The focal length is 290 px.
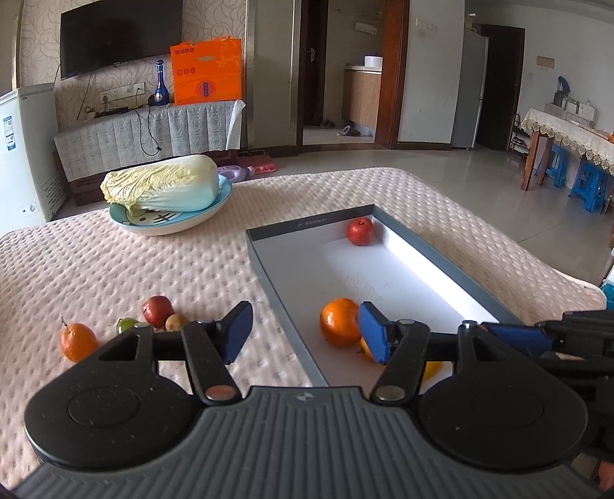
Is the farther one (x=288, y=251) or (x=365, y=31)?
(x=365, y=31)

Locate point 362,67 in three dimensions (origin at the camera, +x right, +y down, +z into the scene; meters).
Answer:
(0.630, -1.952, 2.775)

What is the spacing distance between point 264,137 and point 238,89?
628mm

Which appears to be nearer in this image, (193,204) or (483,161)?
(193,204)

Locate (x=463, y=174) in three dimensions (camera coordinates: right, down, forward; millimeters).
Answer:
(1416, -597, 2257)

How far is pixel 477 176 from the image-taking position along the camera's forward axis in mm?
2247

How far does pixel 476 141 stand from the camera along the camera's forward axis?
3274 millimetres

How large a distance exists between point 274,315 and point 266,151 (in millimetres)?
2024

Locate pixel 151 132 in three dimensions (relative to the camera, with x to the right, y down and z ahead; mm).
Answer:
(-887, -623, 1390)

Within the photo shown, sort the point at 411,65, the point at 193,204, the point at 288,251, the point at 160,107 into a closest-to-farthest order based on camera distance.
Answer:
the point at 288,251 < the point at 193,204 < the point at 160,107 < the point at 411,65

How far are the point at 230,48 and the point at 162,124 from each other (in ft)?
1.893

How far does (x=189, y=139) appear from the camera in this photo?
151.3cm

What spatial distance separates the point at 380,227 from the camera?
362 mm

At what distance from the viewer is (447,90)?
2.425m

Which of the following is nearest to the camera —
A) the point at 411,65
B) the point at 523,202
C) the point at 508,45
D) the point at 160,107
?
the point at 160,107

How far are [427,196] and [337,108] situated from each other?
327.0cm

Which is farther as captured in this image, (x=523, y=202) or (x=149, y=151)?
(x=523, y=202)

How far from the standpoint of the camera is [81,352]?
0.179 meters

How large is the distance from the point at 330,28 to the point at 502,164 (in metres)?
2.605

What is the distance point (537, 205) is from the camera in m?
1.840

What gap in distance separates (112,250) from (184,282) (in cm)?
14.4

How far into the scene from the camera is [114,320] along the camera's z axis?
0.774 feet

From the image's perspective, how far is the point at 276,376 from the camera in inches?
8.15
